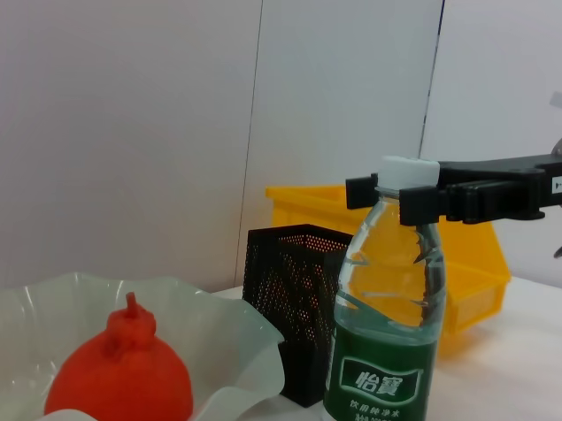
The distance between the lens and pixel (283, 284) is 0.375 meters.
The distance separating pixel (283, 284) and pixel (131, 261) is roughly 0.196 meters.
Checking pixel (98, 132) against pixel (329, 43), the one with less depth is pixel (98, 132).
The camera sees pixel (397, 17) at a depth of 0.770 meters.
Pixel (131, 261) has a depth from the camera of 0.509 meters.
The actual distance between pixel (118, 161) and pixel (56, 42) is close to 0.108 meters.
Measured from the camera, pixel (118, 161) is 0.478 meters away.
